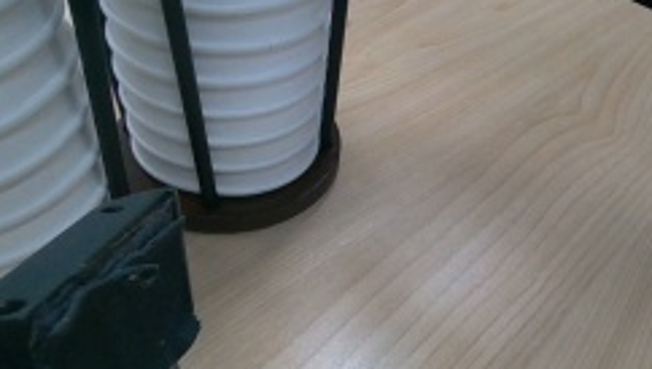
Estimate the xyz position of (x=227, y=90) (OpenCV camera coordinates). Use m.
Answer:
(-0.035, -0.034, 0.225)

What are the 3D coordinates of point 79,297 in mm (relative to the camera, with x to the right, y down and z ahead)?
(-28, 13, 71)

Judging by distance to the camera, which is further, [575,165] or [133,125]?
[575,165]

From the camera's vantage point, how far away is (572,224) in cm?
27.8

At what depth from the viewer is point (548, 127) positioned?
335mm

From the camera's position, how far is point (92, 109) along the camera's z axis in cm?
19.2

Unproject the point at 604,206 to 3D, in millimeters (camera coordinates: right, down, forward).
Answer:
(146, 11, 290)

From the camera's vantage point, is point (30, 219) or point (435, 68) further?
point (435, 68)

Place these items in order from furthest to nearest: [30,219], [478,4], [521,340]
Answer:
1. [478,4]
2. [521,340]
3. [30,219]

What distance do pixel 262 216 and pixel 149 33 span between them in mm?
88

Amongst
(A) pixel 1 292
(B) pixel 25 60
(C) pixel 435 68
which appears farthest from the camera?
(C) pixel 435 68

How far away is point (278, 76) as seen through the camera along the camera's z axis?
22.8 centimetres

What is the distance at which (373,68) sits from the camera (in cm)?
36.6

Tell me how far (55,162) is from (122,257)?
4.76 inches

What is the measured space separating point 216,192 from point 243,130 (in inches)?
1.28

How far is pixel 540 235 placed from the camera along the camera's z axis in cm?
27.2

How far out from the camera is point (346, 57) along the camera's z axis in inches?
14.63

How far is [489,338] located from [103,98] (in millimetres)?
164

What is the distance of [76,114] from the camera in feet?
0.633

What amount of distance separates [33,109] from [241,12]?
7.0 centimetres

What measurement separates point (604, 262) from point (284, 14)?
0.181m

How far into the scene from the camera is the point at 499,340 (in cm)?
22.8
